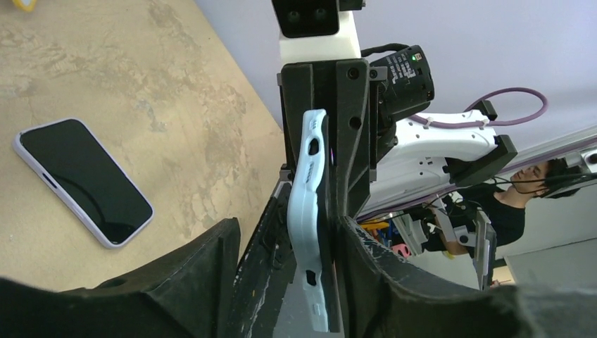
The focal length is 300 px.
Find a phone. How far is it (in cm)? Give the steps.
Pixel: (58, 147)
Edge pixels: (61, 199), (109, 154)
Size in the image = sqrt((109 - 61)**2 + (199 - 154)**2) = 66 px
Physical size ~ 7.5 cm
Distance from the camera = focal length * physical size / size in the image = 300 * 7.5 / 66 = 34.1 cm
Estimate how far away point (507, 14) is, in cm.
60.7
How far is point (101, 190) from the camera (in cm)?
34.4
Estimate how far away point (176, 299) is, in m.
0.078
